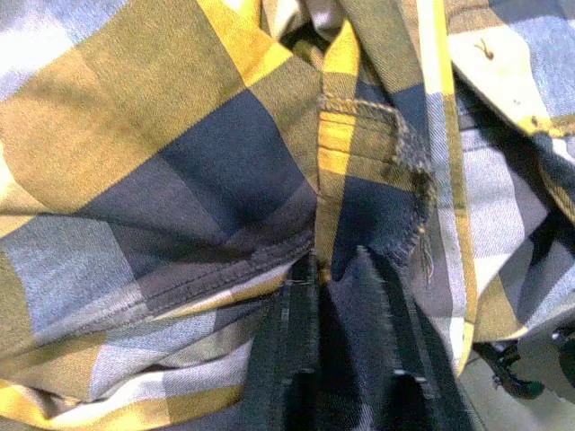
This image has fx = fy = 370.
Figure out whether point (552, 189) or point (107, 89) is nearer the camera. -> That's point (107, 89).
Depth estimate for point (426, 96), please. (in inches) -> About 3.7 in.
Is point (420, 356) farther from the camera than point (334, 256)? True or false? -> False.
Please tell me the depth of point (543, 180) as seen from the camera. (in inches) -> About 4.2 in.
